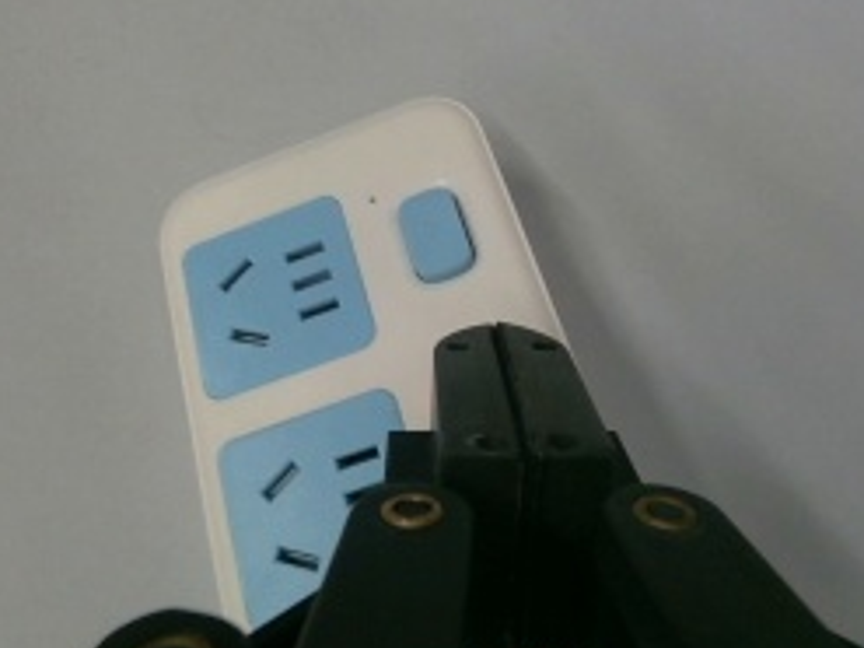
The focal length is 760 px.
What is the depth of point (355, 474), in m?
0.13
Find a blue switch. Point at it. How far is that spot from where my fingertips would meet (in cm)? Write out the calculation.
Where the fingertips would meet: at (475, 373), depth ≈ 11.2 cm
Blue switch: at (438, 232), depth ≈ 14.1 cm
Forward = object depth − fingertip depth = 14.1 − 11.2 = 2.9 cm
Right of the fingertips ≈ -0.4 cm
Down from the fingertips ≈ -2.4 cm
Straight-line distance = √(forward² + right² + down²) = √(2.9² + (-0.4)² + (-2.4)²) = 3.8 cm
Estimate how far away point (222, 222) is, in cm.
15.4
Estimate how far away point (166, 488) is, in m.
0.17
